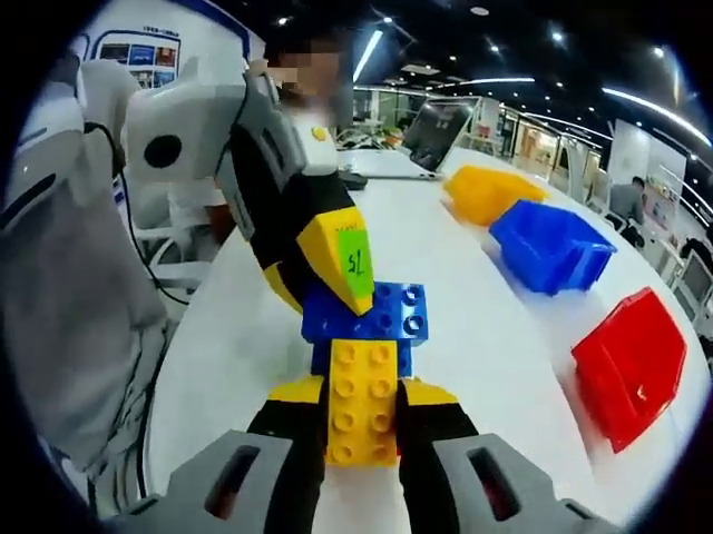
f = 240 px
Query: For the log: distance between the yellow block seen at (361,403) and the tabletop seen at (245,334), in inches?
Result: 5.1 inches.
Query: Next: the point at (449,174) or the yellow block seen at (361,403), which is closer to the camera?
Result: The yellow block seen at (361,403).
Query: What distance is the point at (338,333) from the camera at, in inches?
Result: 4.2 inches.
